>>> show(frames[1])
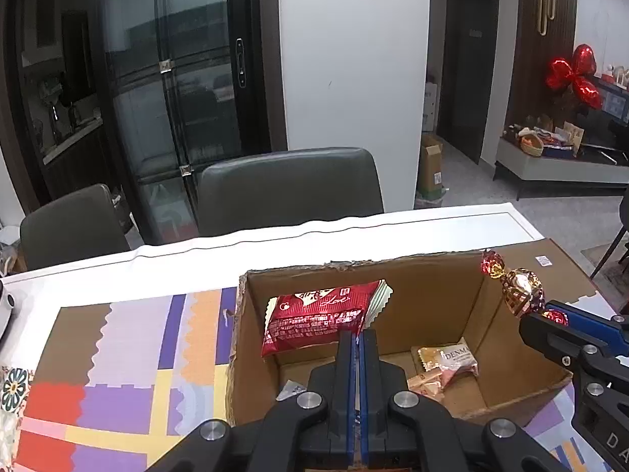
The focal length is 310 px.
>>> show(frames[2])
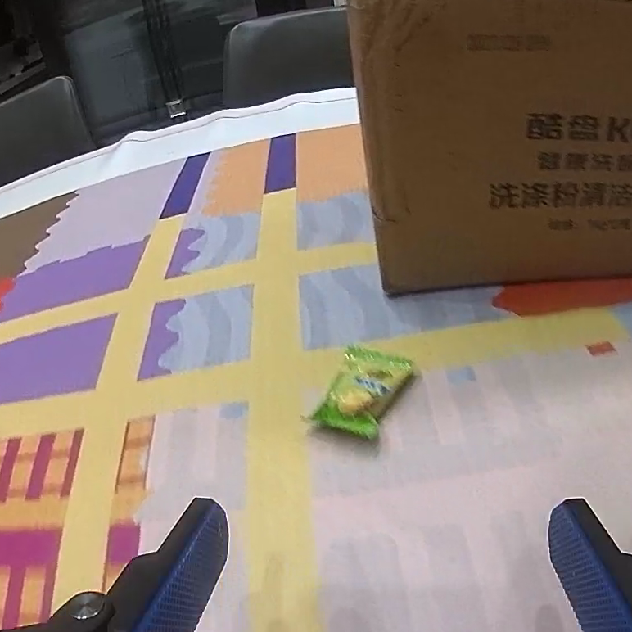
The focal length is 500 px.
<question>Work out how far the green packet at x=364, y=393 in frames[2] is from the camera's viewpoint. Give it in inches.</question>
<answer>7.8 in</answer>
